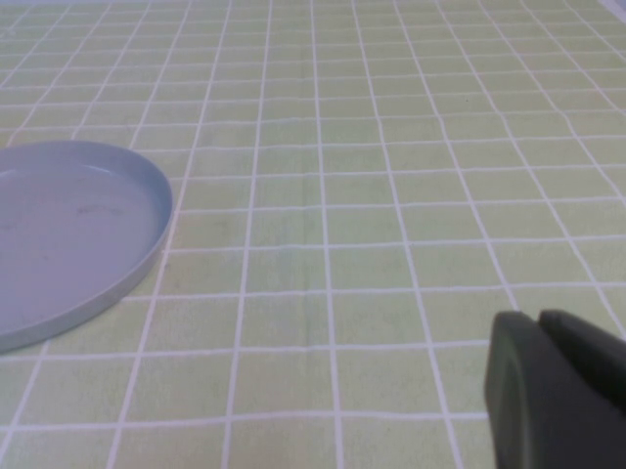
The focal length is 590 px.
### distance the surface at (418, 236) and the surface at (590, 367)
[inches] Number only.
11

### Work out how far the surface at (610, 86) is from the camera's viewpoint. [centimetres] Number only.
52

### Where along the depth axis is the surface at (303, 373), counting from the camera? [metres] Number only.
0.29

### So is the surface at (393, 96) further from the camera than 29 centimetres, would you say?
yes

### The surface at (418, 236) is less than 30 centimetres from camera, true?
no

